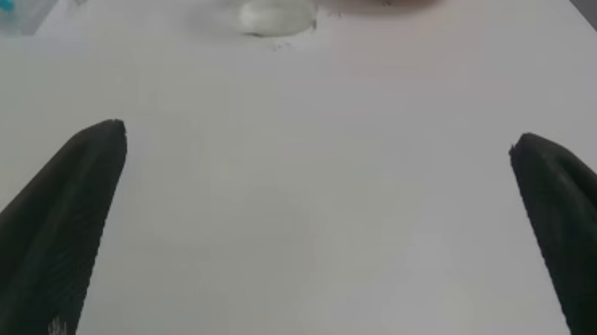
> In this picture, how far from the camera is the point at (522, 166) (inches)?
about 5 inches
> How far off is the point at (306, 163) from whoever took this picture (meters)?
about 0.32 meters
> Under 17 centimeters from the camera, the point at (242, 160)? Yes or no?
no
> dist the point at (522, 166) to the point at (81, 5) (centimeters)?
about 45 centimeters
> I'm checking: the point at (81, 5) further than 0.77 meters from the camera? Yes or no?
no
